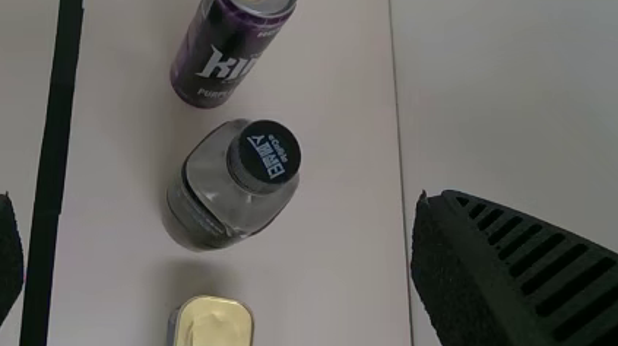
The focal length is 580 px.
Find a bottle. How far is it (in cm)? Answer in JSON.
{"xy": [235, 181], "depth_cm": 32.6}
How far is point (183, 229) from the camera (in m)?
0.418
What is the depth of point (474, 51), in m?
0.469
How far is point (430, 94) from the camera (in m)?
0.521
